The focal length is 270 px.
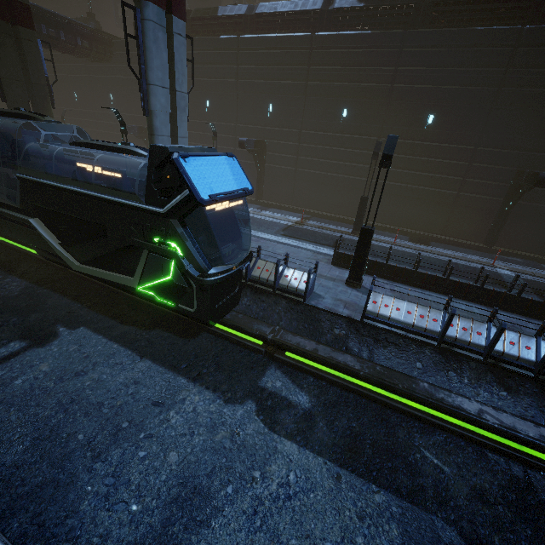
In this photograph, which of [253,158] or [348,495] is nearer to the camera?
[348,495]

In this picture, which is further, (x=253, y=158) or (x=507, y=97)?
(x=253, y=158)

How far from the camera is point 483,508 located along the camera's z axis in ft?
18.0

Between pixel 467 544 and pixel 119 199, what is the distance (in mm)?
10508

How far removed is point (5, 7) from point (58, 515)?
22.1m

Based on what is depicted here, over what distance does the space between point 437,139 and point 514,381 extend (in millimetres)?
16492

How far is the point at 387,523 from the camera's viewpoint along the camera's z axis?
5.11 meters

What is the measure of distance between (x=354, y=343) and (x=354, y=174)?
52.2 ft

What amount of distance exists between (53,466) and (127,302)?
5930 mm

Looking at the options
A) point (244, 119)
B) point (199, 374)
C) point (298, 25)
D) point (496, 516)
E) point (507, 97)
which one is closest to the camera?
point (496, 516)

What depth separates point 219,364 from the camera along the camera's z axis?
8.21m

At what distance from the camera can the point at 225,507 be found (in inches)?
200

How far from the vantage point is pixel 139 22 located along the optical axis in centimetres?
1005

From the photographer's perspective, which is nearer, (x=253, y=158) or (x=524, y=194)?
(x=524, y=194)

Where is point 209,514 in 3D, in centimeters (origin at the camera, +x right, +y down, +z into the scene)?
(-114, 441, 496)

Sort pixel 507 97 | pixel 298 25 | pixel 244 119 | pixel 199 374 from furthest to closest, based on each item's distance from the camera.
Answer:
1. pixel 244 119
2. pixel 298 25
3. pixel 507 97
4. pixel 199 374

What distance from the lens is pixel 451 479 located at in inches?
233

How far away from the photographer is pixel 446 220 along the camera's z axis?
1962cm

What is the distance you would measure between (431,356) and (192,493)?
7.28 meters

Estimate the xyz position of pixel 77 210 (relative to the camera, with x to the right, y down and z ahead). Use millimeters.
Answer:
(-5874, -1864, 8227)

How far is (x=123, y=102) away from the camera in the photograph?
91.5ft

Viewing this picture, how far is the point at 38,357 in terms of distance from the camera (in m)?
7.77

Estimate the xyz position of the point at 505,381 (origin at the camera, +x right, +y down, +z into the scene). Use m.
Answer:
(6.56, 3.06, 7.68)
